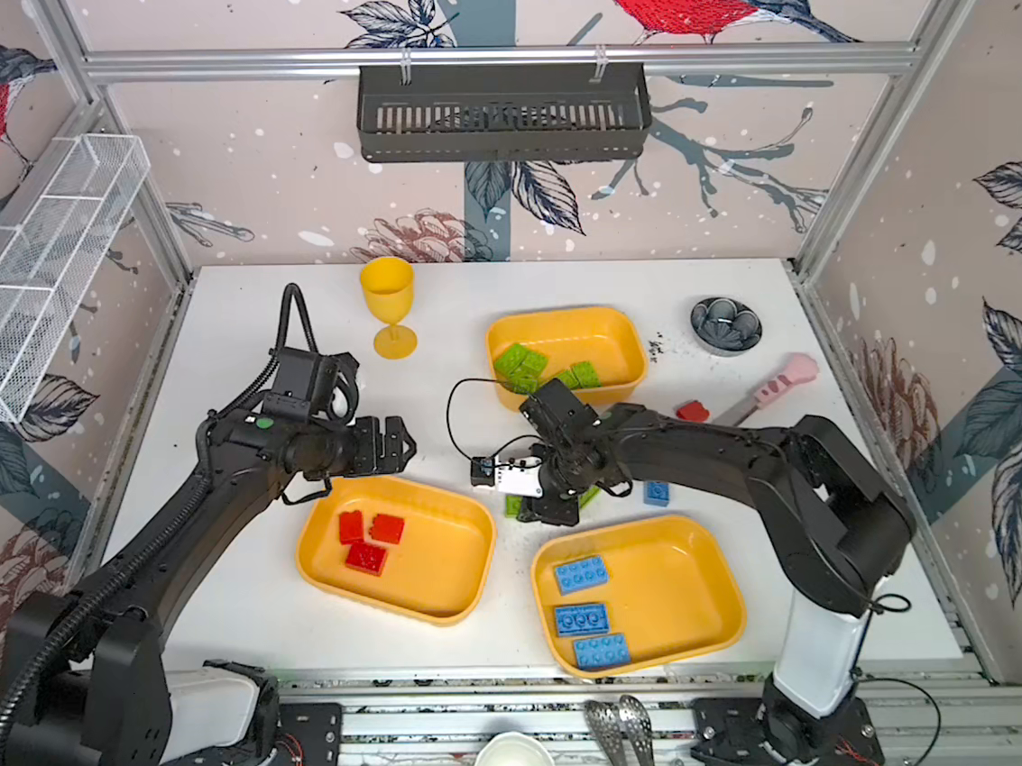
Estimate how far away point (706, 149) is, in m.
1.117
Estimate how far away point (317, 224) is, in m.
1.234
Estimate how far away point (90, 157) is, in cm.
94.8
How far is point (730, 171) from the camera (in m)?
1.150
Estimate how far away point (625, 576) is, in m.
0.872
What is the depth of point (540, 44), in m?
0.988
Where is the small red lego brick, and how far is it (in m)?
(349, 524), 0.917 m
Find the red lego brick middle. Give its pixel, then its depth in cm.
(383, 528), 90.7 cm
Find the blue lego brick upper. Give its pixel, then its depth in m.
(584, 618), 0.812 m
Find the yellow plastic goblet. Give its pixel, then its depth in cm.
(387, 283), 105.6 cm
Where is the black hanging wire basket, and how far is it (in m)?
(404, 116), 0.972 m
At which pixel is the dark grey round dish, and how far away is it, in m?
(721, 323), 1.133 m
